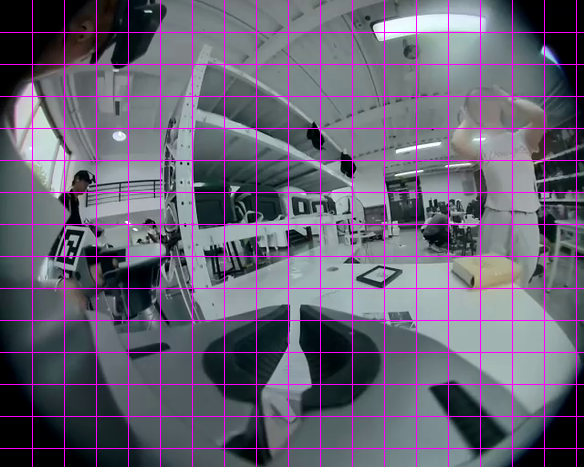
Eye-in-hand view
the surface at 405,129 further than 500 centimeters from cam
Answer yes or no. No
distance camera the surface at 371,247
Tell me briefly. It's roughly 372.4 centimeters from the lens.
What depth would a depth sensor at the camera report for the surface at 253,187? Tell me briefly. Looks like 71.9 centimeters.
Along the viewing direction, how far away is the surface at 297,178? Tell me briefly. The surface at 297,178 sits about 119.2 centimeters away.
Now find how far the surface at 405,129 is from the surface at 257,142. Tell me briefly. ~376.1 centimeters
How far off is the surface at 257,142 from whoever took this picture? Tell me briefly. Around 53.6 centimeters.
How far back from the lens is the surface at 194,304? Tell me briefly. I'd estimate 74.2 centimeters.
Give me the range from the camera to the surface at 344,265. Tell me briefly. It's about 65.5 centimeters away.
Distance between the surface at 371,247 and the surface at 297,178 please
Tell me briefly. 348.4 centimeters or so.
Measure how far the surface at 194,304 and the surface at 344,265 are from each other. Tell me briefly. roughly 96.3 centimeters
